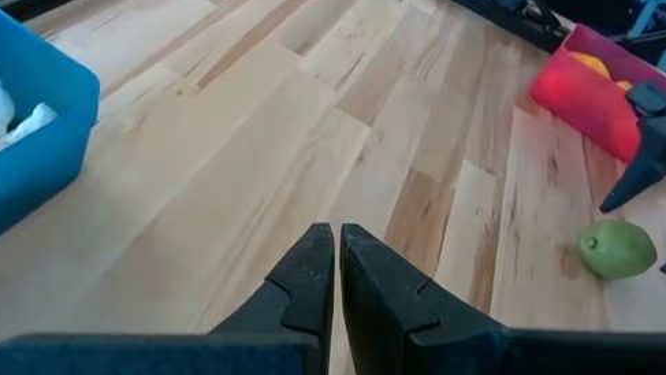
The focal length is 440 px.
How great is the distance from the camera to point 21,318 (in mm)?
204

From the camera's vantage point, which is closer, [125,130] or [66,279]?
[66,279]

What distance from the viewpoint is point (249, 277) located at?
265 millimetres

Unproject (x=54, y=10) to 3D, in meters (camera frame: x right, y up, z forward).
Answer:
(-0.227, 0.144, 0.336)

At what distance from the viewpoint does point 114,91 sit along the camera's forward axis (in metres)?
0.310

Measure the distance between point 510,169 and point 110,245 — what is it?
360 millimetres

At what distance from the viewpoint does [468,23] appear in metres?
0.622

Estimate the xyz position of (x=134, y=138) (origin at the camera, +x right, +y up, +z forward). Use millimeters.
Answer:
(-136, 33, 292)

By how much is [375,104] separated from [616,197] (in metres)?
0.218

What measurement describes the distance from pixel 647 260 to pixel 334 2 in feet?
1.313

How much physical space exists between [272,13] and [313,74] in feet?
0.322

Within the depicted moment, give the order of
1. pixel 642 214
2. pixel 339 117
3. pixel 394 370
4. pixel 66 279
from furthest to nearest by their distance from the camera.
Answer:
pixel 642 214 > pixel 339 117 > pixel 66 279 > pixel 394 370

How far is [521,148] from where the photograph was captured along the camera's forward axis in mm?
471

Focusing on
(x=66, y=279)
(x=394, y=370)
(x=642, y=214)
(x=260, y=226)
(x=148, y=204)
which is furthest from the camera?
(x=642, y=214)

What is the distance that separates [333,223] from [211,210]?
0.085 meters

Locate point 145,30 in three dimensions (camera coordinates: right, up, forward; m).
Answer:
(-0.161, 0.134, 0.363)

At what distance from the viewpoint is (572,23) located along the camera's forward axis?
2.376 ft

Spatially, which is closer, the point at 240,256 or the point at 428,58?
the point at 240,256

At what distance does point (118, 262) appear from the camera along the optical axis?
0.238 metres

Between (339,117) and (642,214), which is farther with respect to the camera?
(642,214)

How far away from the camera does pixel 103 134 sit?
284 mm

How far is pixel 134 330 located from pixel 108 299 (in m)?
0.022

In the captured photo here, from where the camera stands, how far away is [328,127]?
375 mm
